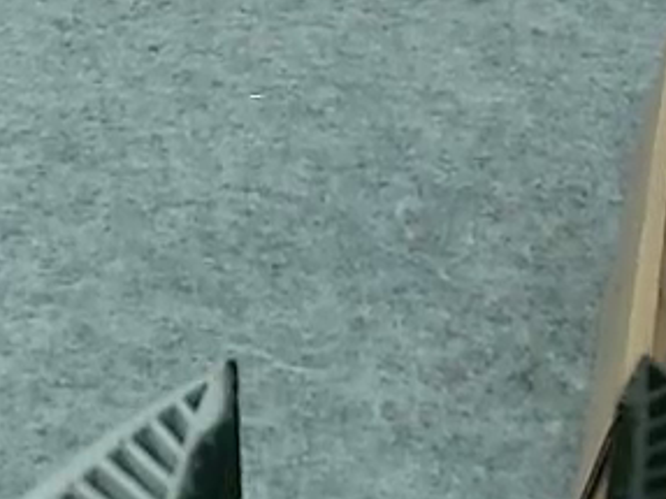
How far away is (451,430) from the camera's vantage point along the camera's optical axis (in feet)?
0.96

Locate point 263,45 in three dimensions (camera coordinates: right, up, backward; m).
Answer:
(-0.029, 0.086, -0.438)

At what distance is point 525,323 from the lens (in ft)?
1.07

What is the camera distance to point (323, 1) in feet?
1.54

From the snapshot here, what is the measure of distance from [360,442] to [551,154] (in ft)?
0.52

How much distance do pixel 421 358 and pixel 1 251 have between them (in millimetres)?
137

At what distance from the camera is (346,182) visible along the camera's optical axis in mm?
374

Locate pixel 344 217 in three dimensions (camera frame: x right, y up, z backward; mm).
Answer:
(4, 11, -360)

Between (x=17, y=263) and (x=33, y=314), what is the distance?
0.02 metres

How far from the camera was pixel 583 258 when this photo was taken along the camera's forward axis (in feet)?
1.15

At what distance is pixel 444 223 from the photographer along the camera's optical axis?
362 mm

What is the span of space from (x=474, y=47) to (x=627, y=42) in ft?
0.23

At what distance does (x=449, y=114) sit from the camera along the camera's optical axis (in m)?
0.41

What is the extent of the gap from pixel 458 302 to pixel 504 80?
135mm

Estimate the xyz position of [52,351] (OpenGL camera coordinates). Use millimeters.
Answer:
(-81, -29, -306)

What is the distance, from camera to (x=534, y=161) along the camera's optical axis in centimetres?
39.0

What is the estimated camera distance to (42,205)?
0.35 m

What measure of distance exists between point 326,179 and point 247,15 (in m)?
0.12
